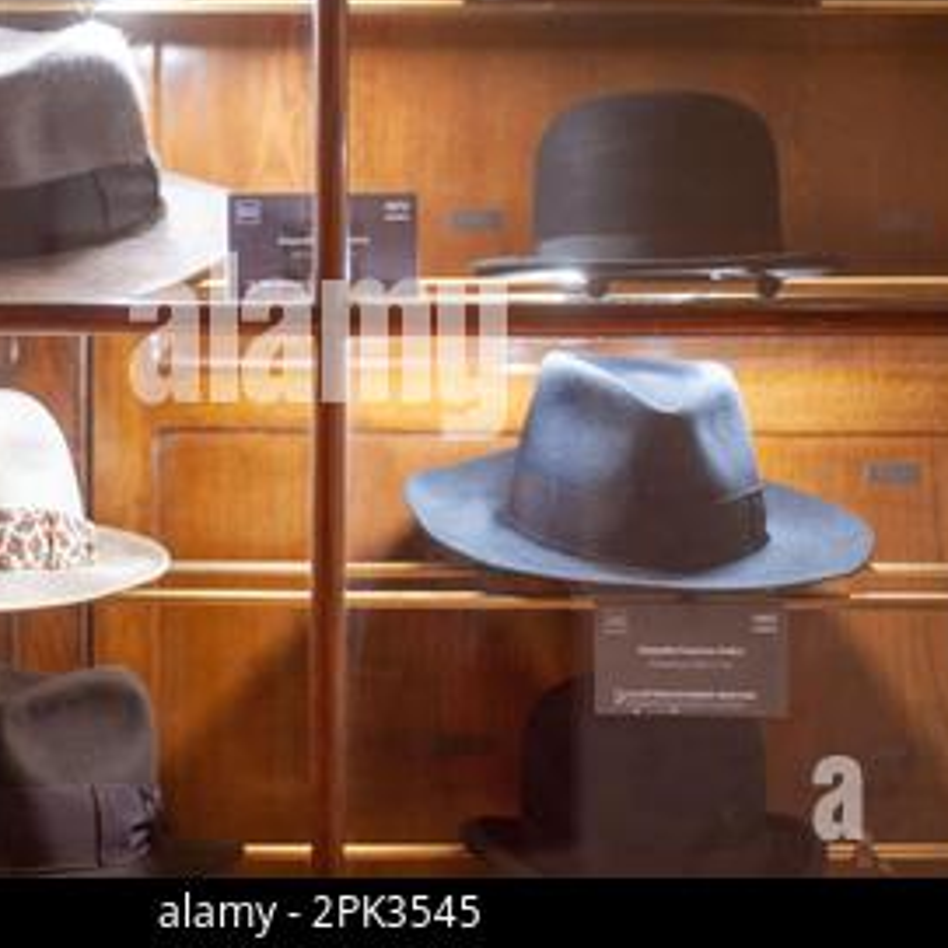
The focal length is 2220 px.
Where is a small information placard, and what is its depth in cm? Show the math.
Position in the image: (690, 659)
Opposite edges: (596, 659), (785, 659)
Size in pixels = 785 - 596 = 189 px
Actual size ≈ 13.1 cm
Distance from the camera = focal length · actual size / size in pixels = 2220 · 13.1 / 189 = 153.9 cm
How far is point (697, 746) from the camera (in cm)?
163.6
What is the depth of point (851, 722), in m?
1.713
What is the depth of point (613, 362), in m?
1.649
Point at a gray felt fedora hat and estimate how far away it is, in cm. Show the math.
Position in the image: (638, 491)
Opposite edges: (411, 480), (872, 533)
Size in pixels = √((872 - 411)² + (533 - 480)²) = 464 px
Actual size ≈ 34.4 cm
Distance from the camera = focal length · actual size / size in pixels = 2220 · 34.4 / 464 = 164.6 cm
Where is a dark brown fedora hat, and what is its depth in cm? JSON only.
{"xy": [36, 785], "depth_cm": 159.2}
